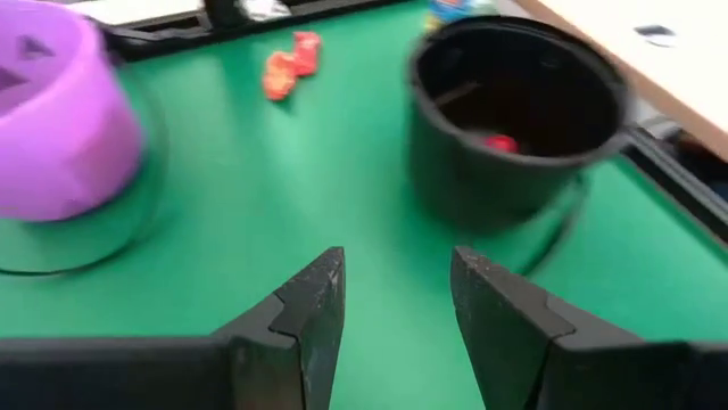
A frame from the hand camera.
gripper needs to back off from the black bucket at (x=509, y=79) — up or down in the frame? down
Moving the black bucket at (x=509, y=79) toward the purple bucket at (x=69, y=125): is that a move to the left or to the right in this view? left
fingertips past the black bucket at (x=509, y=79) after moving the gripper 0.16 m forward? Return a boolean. false
